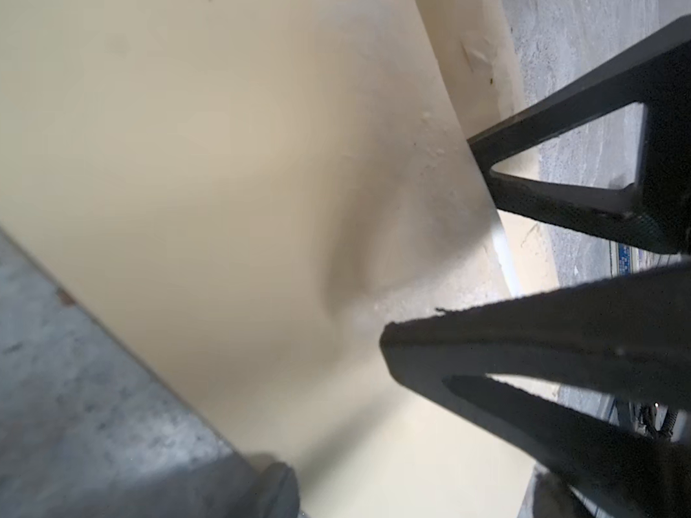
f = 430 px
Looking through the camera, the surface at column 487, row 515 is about 7 inches away.
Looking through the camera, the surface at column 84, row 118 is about 3 inches away.
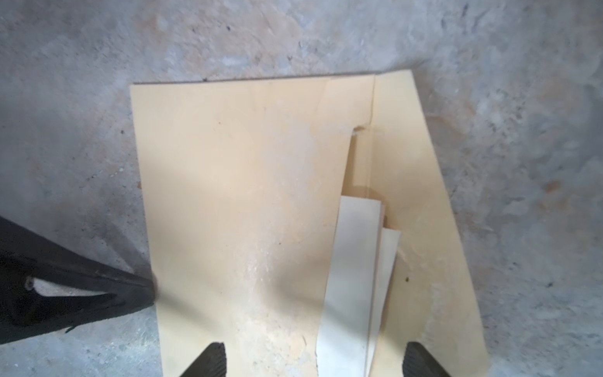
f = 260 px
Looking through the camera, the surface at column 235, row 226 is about 5 inches away.
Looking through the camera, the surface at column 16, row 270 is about 4 inches away.
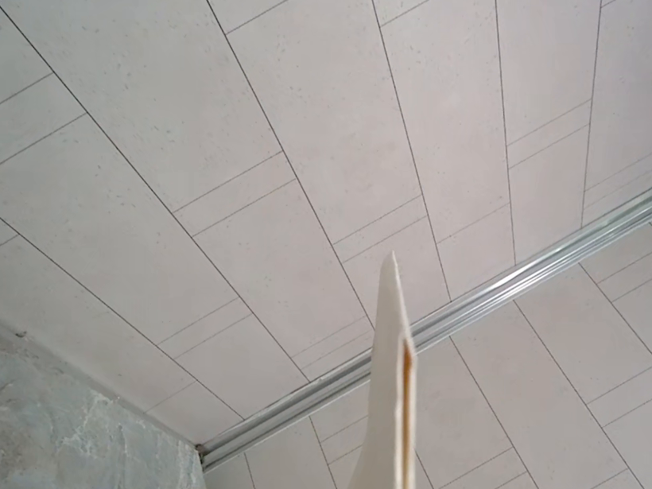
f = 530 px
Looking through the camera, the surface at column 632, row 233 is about 33 inches away.
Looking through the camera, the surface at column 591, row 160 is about 30 inches away.
